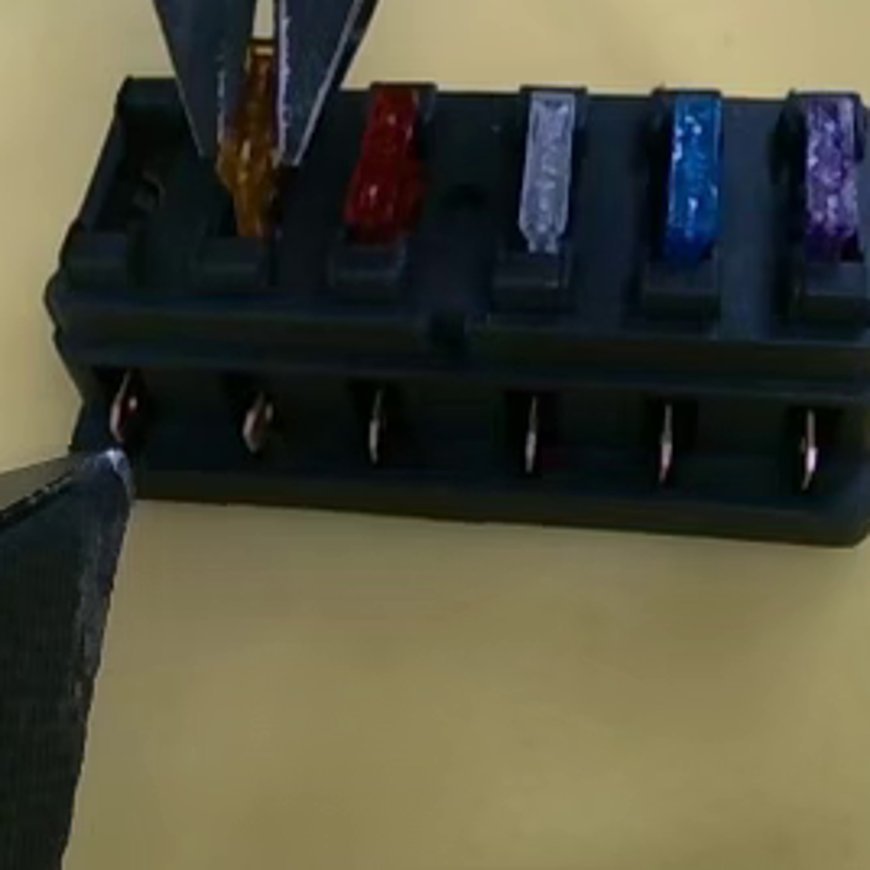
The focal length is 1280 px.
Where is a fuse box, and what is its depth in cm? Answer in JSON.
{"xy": [546, 303], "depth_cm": 13.6}
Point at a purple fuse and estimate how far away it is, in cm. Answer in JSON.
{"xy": [829, 115], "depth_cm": 14.5}
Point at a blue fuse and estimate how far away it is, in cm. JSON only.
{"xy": [699, 108], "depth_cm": 14.6}
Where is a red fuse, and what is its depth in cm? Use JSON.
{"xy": [381, 212], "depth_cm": 14.2}
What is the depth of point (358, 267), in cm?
13.9
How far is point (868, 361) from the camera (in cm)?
13.4
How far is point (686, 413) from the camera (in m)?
0.144
